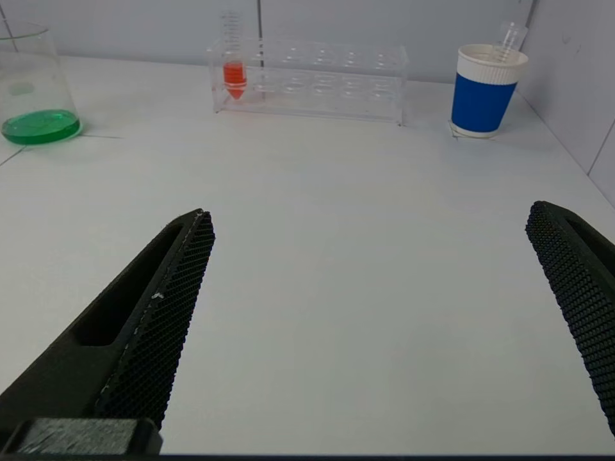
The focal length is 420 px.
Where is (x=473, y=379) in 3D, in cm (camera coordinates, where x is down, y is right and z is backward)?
(8.7, 9.7, -23.6)

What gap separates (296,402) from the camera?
0.741ft

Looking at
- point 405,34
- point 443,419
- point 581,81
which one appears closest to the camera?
point 443,419

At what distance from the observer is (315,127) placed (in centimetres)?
50.3

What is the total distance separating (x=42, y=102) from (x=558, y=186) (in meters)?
0.528

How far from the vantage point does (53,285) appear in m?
0.295

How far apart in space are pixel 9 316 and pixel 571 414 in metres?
0.340

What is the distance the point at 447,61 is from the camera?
2.099 feet

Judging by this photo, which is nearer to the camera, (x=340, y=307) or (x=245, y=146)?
(x=340, y=307)

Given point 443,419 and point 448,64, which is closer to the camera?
point 443,419

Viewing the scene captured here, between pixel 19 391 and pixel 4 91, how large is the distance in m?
0.447

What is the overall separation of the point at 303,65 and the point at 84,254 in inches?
18.66

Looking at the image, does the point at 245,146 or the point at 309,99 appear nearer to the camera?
the point at 245,146

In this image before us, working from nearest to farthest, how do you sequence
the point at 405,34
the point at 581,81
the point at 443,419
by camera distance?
1. the point at 443,419
2. the point at 581,81
3. the point at 405,34

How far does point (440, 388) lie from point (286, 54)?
1.890ft

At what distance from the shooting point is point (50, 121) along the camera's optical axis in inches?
17.67

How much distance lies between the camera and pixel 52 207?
14.47 inches

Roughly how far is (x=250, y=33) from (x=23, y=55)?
1.098 feet

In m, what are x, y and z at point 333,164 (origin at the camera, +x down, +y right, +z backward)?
(-0.068, 0.028, -0.431)

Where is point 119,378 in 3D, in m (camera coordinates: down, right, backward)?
(0.026, -0.033, -0.074)

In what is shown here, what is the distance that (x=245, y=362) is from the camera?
246 mm

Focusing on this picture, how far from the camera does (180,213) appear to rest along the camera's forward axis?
0.361m

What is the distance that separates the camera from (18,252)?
12.66 inches
